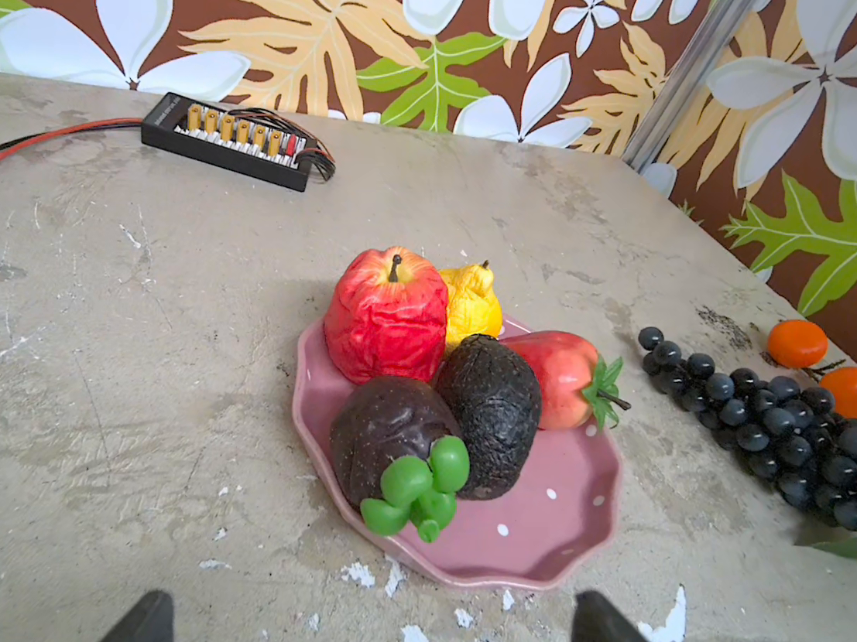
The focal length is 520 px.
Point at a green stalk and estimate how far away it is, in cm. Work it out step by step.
Pixel: (408, 480)
Opposite edges: (389, 535), (457, 438)
Size in the image = sqrt((457 - 389)^2 + (535 - 438)^2) = 118 px
True size ≈ 4.7 cm
Distance from the camera = focal length * true size / size in the image = 520 * 4.7 / 118 = 20.7 cm
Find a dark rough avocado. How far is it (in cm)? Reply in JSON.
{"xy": [490, 416], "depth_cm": 25.1}
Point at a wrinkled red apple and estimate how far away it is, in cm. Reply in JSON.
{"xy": [385, 321], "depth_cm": 26.2}
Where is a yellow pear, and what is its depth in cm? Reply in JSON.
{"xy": [474, 301], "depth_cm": 31.6}
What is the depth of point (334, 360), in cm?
29.1
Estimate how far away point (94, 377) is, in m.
0.269
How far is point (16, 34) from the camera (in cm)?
46.4
